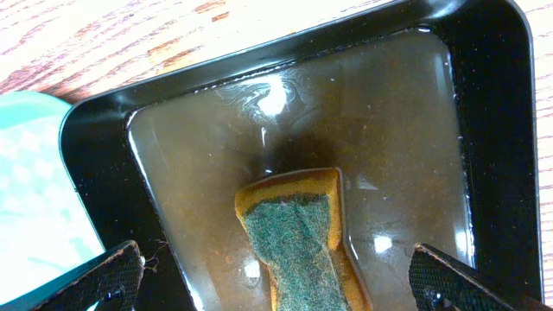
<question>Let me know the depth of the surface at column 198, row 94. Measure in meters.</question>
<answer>~0.147 m.</answer>
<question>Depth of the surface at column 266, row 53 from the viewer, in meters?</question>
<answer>~0.114 m.</answer>
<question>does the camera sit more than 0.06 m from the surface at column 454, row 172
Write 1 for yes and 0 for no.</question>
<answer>1</answer>
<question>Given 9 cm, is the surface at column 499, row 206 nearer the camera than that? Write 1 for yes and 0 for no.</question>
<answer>0</answer>
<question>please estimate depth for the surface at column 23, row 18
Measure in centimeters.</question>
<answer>~15.5 cm.</answer>
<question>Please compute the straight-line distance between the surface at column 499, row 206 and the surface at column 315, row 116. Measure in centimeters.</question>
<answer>~9.1 cm.</answer>
